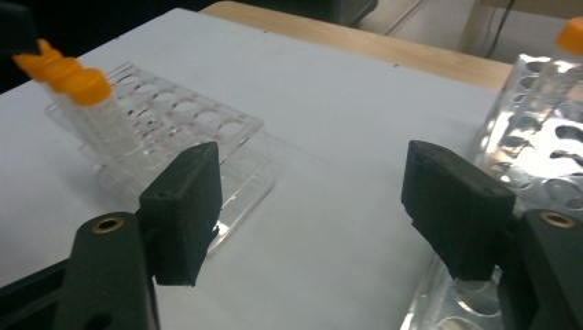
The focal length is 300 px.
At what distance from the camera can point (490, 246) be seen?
0.071 metres

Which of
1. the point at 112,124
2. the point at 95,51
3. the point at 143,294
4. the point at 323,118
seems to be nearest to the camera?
the point at 143,294

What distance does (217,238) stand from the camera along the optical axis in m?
0.224

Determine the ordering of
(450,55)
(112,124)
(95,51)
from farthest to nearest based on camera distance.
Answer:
(95,51), (450,55), (112,124)

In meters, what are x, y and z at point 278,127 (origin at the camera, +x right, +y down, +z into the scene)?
(-0.013, -0.038, 0.302)

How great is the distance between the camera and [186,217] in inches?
2.87

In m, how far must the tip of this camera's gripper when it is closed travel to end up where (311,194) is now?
0.135

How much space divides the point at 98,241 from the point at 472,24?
1.641 meters

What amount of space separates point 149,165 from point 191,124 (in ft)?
0.134

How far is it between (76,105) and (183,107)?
0.231 feet

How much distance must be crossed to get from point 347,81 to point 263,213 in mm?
192

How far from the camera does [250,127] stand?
0.200m

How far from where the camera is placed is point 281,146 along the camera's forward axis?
0.933ft

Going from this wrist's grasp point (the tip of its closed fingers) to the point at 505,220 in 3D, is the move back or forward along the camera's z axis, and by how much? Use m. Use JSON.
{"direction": "back", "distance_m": 0.043}

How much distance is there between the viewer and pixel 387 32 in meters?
1.824

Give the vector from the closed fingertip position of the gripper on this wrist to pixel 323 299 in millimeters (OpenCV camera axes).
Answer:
(12, 80, 79)

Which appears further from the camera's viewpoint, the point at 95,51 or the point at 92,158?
the point at 95,51

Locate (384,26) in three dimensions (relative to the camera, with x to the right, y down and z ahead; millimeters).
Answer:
(586, -869, 1871)

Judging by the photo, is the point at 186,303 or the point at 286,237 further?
the point at 286,237

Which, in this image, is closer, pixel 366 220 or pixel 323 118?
pixel 366 220

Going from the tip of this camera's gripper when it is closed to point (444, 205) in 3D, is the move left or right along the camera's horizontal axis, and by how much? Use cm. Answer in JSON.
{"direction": "right", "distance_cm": 3.2}

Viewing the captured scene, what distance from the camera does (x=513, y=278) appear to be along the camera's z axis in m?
0.065

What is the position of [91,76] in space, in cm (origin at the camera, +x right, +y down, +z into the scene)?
(-10.7, -4.7, 15.8)

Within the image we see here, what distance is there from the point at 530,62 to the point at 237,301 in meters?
0.272

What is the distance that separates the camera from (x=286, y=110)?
31.8 centimetres

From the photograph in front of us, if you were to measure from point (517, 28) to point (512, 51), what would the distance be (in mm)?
281

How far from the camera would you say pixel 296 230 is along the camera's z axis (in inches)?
8.89
